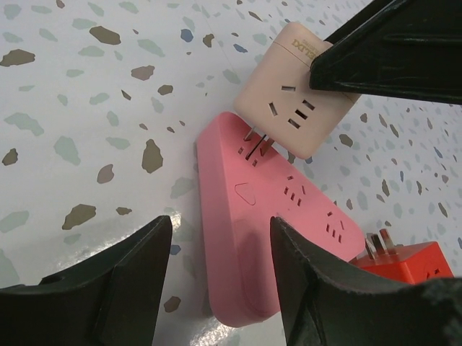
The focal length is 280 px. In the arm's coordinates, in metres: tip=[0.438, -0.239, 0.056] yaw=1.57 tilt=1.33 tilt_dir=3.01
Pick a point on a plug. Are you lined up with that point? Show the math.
Plug: at (421, 262)
Spot straight below the gripper: (206, 230)
Gap right in the image ≈ 0.152 m
Gap up in the image ≈ -0.013 m
Image right, in the arm's axes = (cos(yaw), sin(yaw)) = (cos(1.57), sin(1.57)) = (0.001, 1.000)
Image up, in the arm's axes = (-sin(yaw), cos(yaw)) = (-1.000, 0.001)
Move = gap right * image right + gap up * image up = 0.152 * (0.001, 1.000) + (-0.013) * (-1.000, 0.001) = (0.013, 0.152) m
Target = tip + move = (0.438, -0.239) + (0.013, 0.152) = (0.451, -0.087) m
Length of the move = sqrt(0.013^2 + 0.152^2) = 0.153 m
Lined up (within 0.02 m)? 0.153 >= 0.02, so no
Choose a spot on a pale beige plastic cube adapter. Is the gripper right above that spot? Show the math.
Pale beige plastic cube adapter: at (297, 115)
Spot straight below the gripper: (206, 230)
Gap right in the image ≈ 0.029 m
Gap up in the image ≈ 0.054 m
Image right, in the arm's axes = (cos(yaw), sin(yaw)) = (cos(1.57), sin(1.57)) = (0.001, 1.000)
Image up, in the arm's axes = (-sin(yaw), cos(yaw)) = (-1.000, 0.001)
Move = gap right * image right + gap up * image up = 0.029 * (0.001, 1.000) + 0.054 * (-1.000, 0.001) = (-0.054, 0.029) m
Target = tip + move = (0.438, -0.239) + (-0.054, 0.029) = (0.384, -0.210) m
Length of the move = sqrt((-0.054)^2 + 0.029^2) = 0.061 m
Lined up (within 0.02 m)? 0.061 >= 0.02, so no
